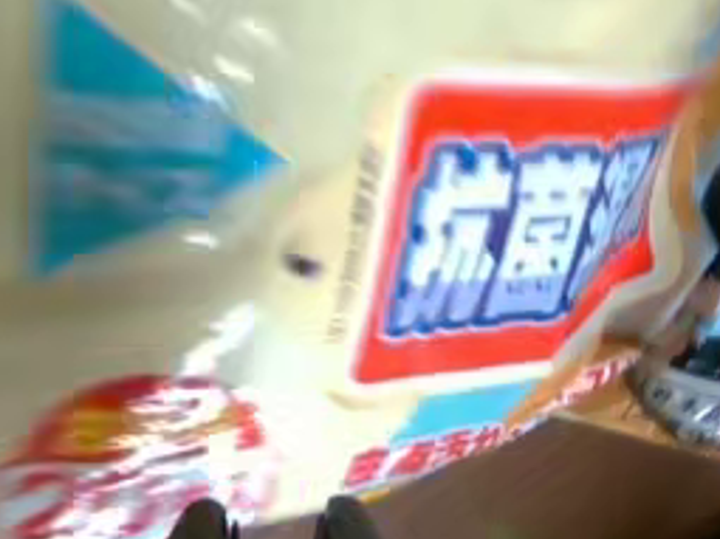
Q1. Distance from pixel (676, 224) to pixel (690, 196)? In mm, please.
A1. 6 millimetres

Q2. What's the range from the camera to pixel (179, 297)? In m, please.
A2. 0.129 metres

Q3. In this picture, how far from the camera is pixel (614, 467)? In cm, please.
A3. 30.6 centimetres

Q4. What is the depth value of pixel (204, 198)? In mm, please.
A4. 120 millimetres

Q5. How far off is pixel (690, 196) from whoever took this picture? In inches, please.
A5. 7.1 inches

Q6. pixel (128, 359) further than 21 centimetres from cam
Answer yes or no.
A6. no

